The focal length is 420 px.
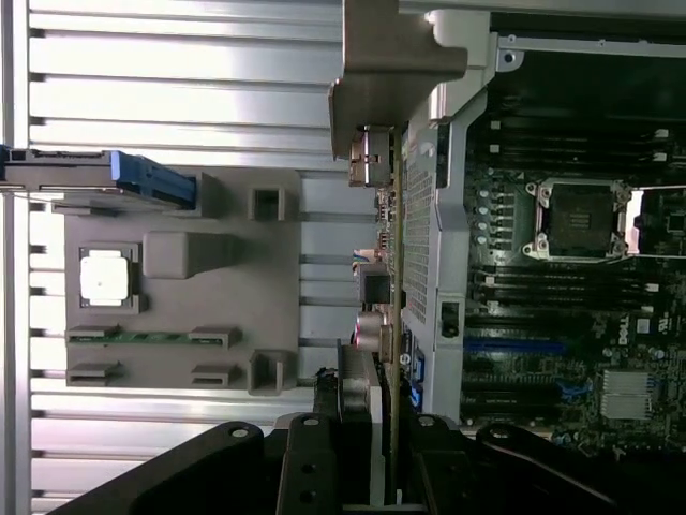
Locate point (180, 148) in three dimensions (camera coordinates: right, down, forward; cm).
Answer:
(-15.1, -10.7, 39.4)

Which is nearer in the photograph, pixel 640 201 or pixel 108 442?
pixel 640 201

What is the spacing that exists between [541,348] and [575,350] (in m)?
0.03

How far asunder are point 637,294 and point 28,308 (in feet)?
1.88

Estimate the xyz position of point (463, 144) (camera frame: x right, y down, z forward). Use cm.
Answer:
(7.1, -6.9, 24.5)

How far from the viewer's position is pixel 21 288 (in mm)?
399

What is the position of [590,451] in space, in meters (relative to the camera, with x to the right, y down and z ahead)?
(0.233, 0.177, 0.392)

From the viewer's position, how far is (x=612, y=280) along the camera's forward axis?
38.4 cm

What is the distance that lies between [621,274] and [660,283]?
0.133ft

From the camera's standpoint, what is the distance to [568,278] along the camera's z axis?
384 millimetres

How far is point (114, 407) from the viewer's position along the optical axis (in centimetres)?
40.7

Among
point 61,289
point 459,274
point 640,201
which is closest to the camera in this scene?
point 459,274

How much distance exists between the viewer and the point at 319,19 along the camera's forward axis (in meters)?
0.39

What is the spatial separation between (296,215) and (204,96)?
0.461 ft

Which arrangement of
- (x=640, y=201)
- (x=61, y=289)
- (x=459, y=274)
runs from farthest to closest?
1. (x=61, y=289)
2. (x=640, y=201)
3. (x=459, y=274)

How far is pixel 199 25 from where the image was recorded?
388 millimetres

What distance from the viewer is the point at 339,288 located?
403 millimetres

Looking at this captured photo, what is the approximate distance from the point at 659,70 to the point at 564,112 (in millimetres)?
111

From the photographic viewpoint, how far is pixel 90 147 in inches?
15.53

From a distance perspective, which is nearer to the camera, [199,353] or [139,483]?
[139,483]

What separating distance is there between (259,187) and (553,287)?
10.93 inches

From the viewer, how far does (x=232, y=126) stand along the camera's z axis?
1.289 ft

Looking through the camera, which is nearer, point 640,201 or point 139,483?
point 139,483
